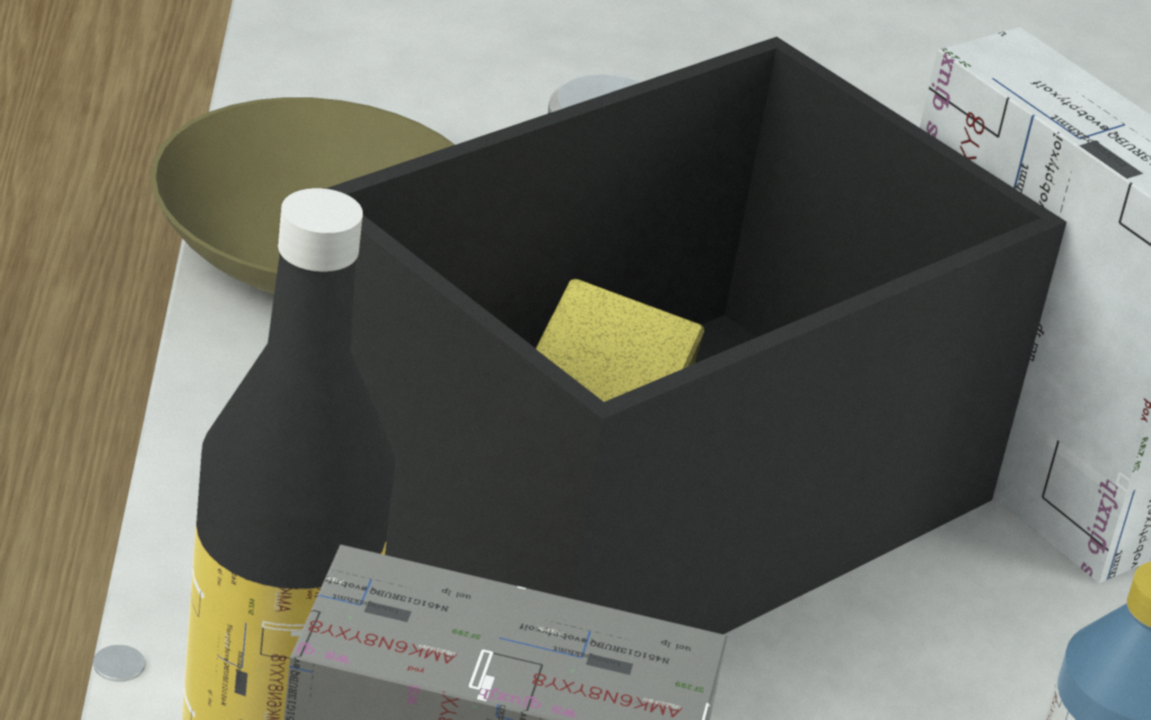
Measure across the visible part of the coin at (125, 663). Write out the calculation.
Real span: about 2.3 cm
Edge pixels: (93, 663), (145, 663)
Span in the image = 145 - 93 = 52 px
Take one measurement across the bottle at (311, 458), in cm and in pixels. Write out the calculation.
Real span: about 7.5 cm
Edge pixels: (202, 450), (394, 465)
Span in the image = sqrt((394 - 202)^2 + (465 - 450)^2) = 193 px
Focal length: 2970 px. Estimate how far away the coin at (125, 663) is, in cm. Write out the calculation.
Distance = focal length * real span / span in the image = 2970 * 2.3 / 52 = 131.4 cm
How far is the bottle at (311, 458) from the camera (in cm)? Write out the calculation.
Distance = focal length * real span / span in the image = 2970 * 7.5 / 193 = 115.4 cm
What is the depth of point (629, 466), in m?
1.270
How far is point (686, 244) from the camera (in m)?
1.556
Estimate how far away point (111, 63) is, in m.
3.537
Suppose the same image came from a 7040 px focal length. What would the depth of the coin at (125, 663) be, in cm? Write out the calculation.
Distance = focal length * real span / span in the image = 7040 * 2.3 / 52 = 311.4 cm
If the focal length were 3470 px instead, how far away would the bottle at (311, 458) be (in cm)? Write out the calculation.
Distance = focal length * real span / span in the image = 3470 * 7.5 / 193 = 134.8 cm
